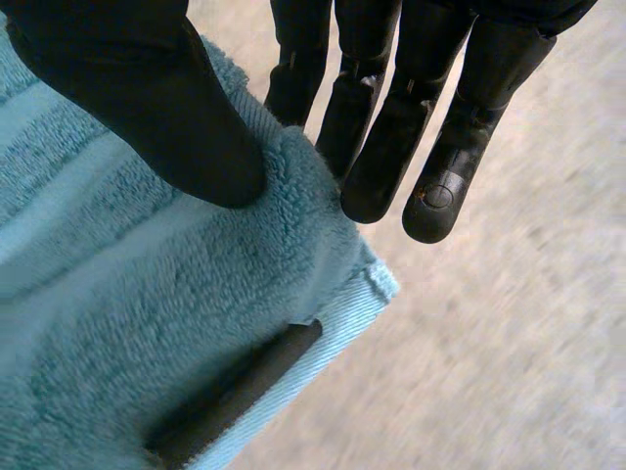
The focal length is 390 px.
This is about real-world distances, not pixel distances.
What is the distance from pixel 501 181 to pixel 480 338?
25.0 centimetres

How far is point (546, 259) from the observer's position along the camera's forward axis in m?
0.576

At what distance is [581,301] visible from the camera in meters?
0.568

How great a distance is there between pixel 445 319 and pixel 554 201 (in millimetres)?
255

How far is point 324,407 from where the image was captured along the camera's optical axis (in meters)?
0.527

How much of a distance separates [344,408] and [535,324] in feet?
0.998

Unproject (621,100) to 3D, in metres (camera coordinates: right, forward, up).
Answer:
(0.514, 0.629, 0.217)

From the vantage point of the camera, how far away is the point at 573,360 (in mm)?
552

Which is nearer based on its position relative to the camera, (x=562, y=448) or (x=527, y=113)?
(x=562, y=448)

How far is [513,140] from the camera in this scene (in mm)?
635

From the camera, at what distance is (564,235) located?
58.1 centimetres

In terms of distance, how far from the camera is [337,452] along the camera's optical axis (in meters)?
0.516

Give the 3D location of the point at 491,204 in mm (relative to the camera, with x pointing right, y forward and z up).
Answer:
(288, 609, 44)

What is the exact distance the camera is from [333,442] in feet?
1.702

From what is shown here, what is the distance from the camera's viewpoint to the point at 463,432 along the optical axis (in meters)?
0.529

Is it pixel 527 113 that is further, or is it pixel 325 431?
pixel 527 113

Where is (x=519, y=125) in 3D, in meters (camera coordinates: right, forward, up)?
(0.352, 0.640, 0.177)

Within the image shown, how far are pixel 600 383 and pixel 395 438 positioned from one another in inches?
12.02

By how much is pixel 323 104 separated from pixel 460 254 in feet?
1.044

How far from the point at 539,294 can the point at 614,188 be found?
218mm
